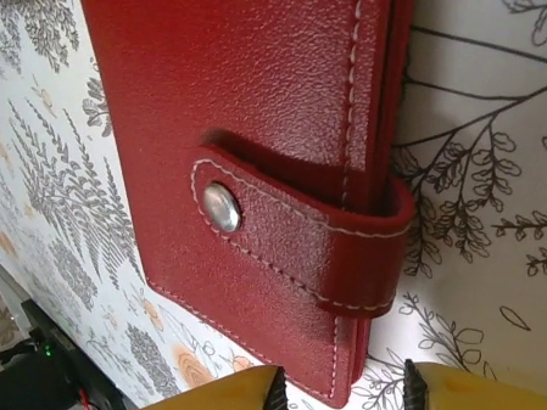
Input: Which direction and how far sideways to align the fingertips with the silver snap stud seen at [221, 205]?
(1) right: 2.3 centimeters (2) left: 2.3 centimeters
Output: 2
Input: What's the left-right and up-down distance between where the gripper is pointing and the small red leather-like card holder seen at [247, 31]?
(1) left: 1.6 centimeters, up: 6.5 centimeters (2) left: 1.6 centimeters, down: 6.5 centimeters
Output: 1
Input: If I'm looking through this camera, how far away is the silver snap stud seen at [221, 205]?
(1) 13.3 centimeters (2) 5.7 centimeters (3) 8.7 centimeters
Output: 3
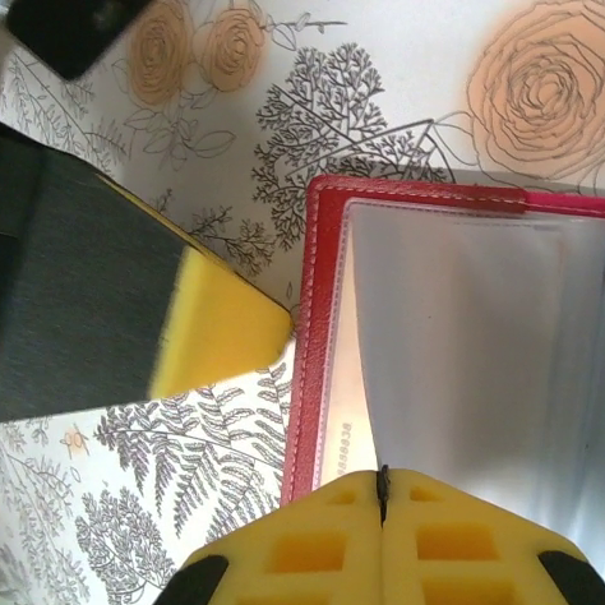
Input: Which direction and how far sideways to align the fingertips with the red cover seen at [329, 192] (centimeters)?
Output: left: 1.3 centimeters
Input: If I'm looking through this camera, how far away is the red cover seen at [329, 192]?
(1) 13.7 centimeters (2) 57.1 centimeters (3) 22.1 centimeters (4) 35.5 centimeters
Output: 1
